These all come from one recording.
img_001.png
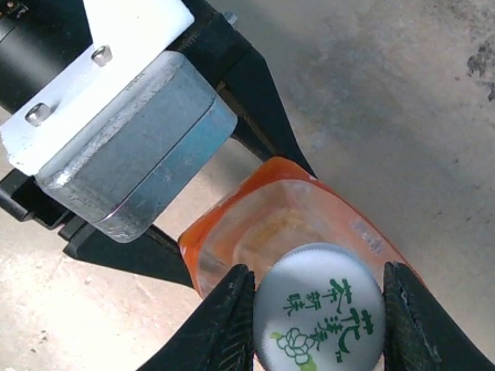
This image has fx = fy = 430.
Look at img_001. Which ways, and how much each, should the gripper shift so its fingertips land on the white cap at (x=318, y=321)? left 0 millimetres, then down 4 millimetres, then back 6 millimetres
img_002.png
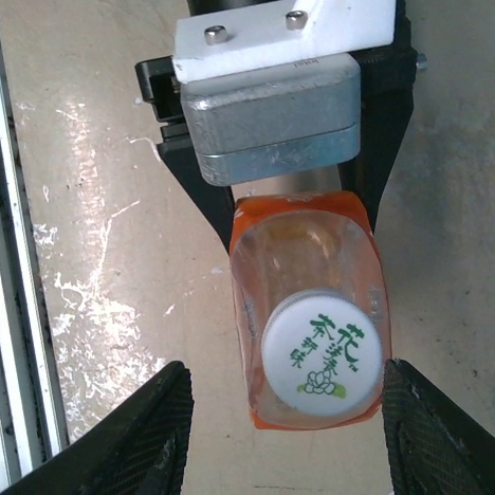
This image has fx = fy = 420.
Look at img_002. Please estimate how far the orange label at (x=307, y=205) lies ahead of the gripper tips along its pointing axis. 65 millimetres
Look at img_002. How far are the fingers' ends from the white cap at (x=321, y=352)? 11 millimetres
